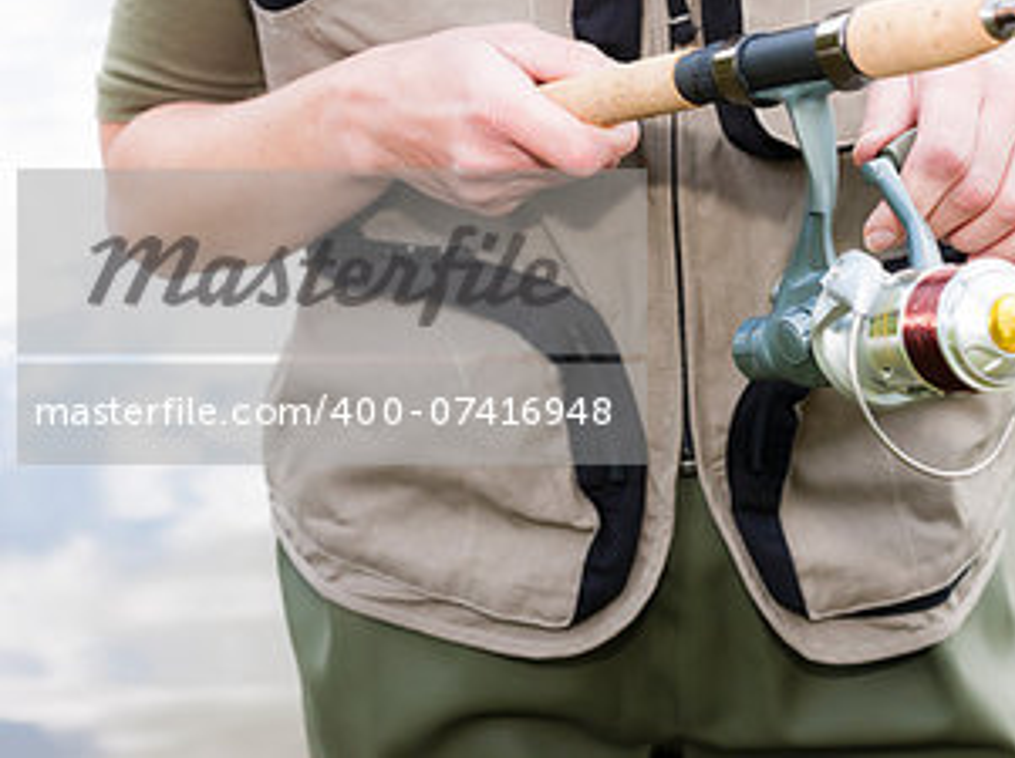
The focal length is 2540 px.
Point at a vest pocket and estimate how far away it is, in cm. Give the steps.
Location: (453, 469)
Endpoints: (278, 375), (632, 564)
Apparent size = √((632 − 278)² + (564 − 375)²) = 401 px
Real size ≈ 17.2 cm
Depth = focal length × real size / apparent size = 2540 × 17.2 / 401 = 108.9 cm
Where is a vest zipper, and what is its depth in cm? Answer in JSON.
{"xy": [676, 153], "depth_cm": 107.0}
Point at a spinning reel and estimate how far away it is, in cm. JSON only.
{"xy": [895, 308], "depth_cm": 93.9}
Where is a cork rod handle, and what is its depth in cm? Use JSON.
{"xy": [922, 32], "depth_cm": 88.0}
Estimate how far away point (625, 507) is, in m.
1.07
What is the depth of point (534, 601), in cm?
107.5
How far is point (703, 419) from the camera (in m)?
1.08
